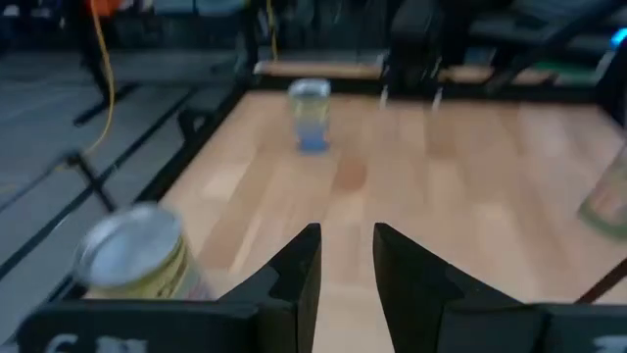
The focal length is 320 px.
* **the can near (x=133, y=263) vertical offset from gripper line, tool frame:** Down 2.5 in
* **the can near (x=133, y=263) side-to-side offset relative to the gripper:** Left 5.0 in
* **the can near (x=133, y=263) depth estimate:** 7.9 in
